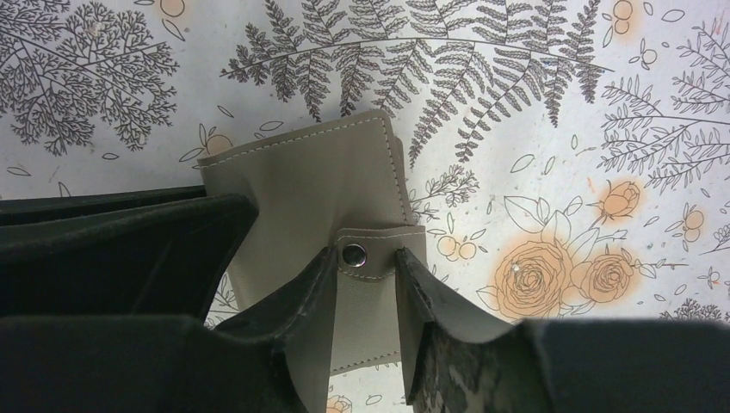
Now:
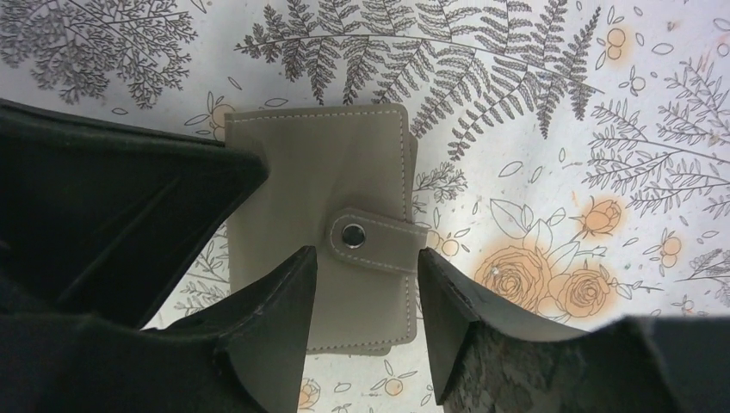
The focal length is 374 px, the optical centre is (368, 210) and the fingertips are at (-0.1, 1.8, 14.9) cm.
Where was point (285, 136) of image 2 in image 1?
[270, 167]
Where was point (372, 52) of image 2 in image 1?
[365, 59]
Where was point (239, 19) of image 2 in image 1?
[221, 43]
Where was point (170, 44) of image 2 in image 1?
[151, 79]
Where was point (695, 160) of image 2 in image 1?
[714, 129]
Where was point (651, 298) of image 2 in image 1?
[676, 274]
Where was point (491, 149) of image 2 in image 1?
[501, 145]
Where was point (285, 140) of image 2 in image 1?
[270, 171]
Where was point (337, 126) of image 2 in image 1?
[322, 145]
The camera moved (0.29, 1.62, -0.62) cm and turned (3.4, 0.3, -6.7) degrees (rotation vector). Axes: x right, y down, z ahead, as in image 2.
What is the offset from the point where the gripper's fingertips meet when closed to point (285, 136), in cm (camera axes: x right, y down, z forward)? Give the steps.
In image 1: (270, 167)
Lens distortion: small
With the camera's turn undone = (270, 167) rotated by (-3.4, -0.3, 6.7) degrees = (273, 178)
Disparity in y = 178 - 136 = 42 px
Pixels from centre = 178 - 210 = -32 px
Depth = (focal length * move down - pixels from centre * move ahead) / disparity = (374 * 1.62 - (-32) * (-0.62)) / 42 = (605.88 - 19.84) / 42 = 586.04 / 42 = 14.0 cm
Right of the camera = (x - centre x) * depth / focal length = (285 - 368) * 14.0 / 374 = -3.1 cm
Down from the camera = (y - centre y) * depth / focal length = (136 - 210) * 14.0 / 374 = -2.8 cm
From the fingertips = (right, down, depth) - fingertips = (-3.1, -2.8, 14.0) - (-0.1, 1.8, 14.9) = (-3.0, -4.6, -0.9) cm
Would the fingertips close on that exact spot? no
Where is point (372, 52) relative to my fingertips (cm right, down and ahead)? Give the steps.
In image 1: (365, 59)
Lens distortion: small
With the camera's turn undone = (365, 59) rotated by (-3.4, -0.3, 6.7) degrees = (379, 85)
Disparity in y = 85 - 52 = 33 px
Pixels from centre = 85 - 210 = -125 px
Depth = (focal length * move down - pixels from centre * move ahead) / disparity = (374 * 1.62 - (-125) * (-0.62)) / 33 = (605.88 - 77.5) / 33 = 528.38 / 33 = 16.0 cm
Right of the camera = (x - centre x) * depth / focal length = (372 - 368) * 16.0 / 374 = 0.2 cm
Down from the camera = (y - centre y) * depth / focal length = (52 - 210) * 16.0 / 374 = -6.8 cm
From the fingertips = (right, down, depth) - fingertips = (0.2, -6.8, 16.0) - (-0.1, 1.8, 14.9) = (0.3, -8.6, 1.1) cm
Would the fingertips close on that exact spot? no
